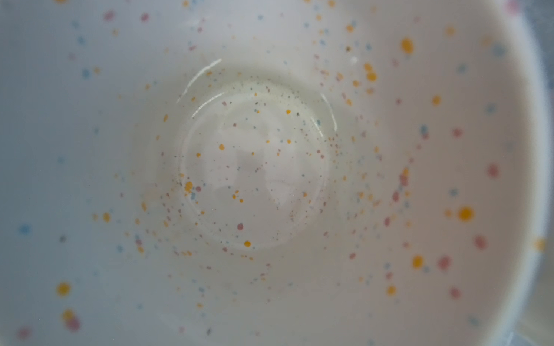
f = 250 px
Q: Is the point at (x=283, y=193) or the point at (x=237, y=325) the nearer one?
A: The point at (x=237, y=325), I think.
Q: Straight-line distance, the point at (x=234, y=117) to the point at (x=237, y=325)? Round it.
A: They're about 3 inches apart.
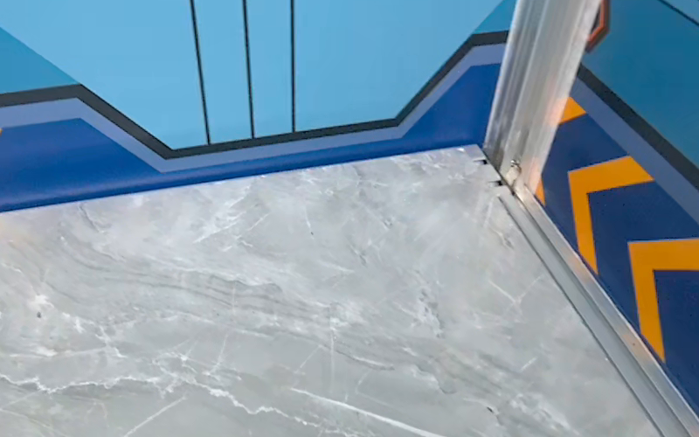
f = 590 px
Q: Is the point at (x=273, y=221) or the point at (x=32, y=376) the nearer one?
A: The point at (x=32, y=376), I think.
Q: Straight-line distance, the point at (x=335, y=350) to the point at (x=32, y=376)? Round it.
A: They're about 7 inches apart.
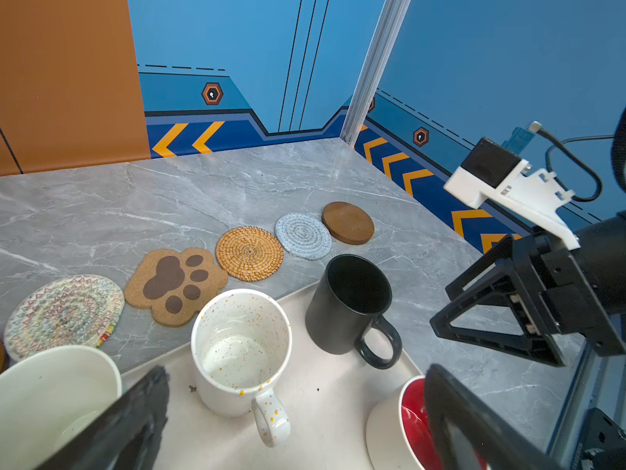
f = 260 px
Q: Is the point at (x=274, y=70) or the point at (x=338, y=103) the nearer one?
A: The point at (x=274, y=70), I think.
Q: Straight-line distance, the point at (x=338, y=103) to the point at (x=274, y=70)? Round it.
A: They're about 10 inches apart.
